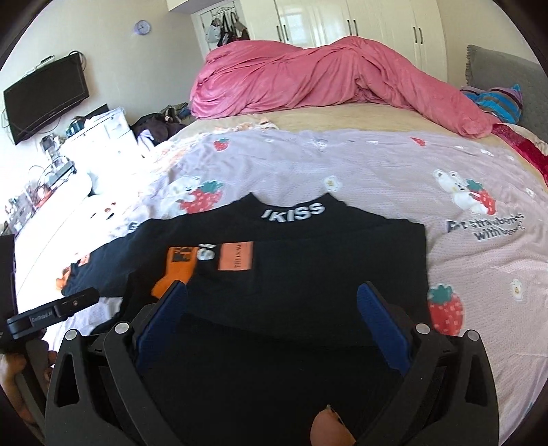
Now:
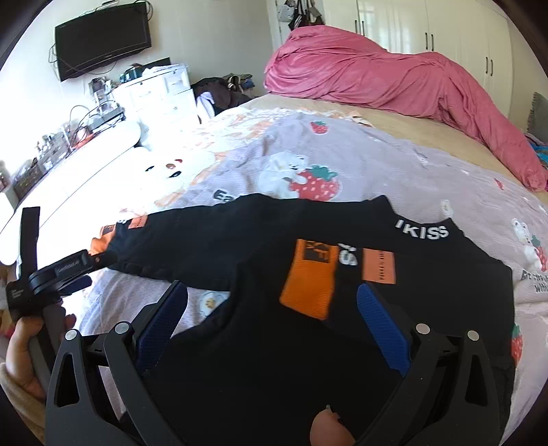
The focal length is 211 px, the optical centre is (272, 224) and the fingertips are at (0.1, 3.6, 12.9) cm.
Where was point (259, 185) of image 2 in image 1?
[159, 212]
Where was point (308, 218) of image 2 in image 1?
[185, 228]
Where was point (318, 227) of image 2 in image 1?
[192, 234]
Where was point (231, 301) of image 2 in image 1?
[123, 302]
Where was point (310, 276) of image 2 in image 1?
[174, 274]
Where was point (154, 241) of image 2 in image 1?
[92, 271]
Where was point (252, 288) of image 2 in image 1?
[136, 290]
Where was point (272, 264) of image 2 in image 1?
[151, 270]
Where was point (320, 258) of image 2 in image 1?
[183, 259]
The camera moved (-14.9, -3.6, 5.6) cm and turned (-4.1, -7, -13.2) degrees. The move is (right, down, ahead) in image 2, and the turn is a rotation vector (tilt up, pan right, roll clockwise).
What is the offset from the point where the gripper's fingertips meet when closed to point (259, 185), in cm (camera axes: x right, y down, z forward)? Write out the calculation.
Same point in image 1: (159, 212)
Lens distortion: too large to triangulate
Depth by eye ≈ 36.4 cm
Right of the camera ≈ -2.3 cm
Down from the camera ≈ -6.9 cm
Offset = (right, down, depth) - fingertips = (-2.3, -6.9, 36.4) - (0.1, 3.6, 12.9) = (-2.4, -10.5, 23.5) cm
Is that point where the fingertips would close? no
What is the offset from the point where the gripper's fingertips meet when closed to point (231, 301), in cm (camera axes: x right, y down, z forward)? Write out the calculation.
Same point in image 1: (123, 302)
Lens distortion: too large to triangulate
Depth by eye ≈ 19.9 cm
Right of the camera ≈ -4.2 cm
Down from the camera ≈ 7.6 cm
Offset = (right, down, depth) - fingertips = (-4.2, 7.6, 19.9) - (0.1, 3.6, 12.9) = (-4.3, 4.0, 7.0) cm
Is that point where the fingertips would close? no
